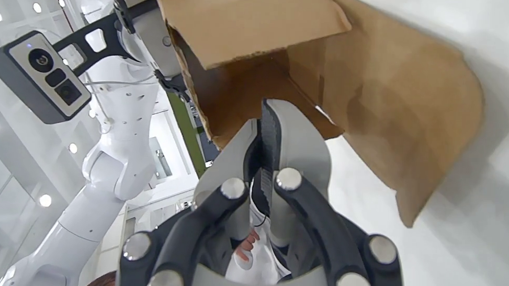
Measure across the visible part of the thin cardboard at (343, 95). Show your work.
Actual size ≈ 12.8 cm
Endpoints: (166, 21), (465, 147)
Size in the image = sqrt((465 - 166)^2 + (147 - 21)^2) = 324 px
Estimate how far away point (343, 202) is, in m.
0.197
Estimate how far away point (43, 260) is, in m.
0.408
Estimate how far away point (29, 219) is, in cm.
383.5
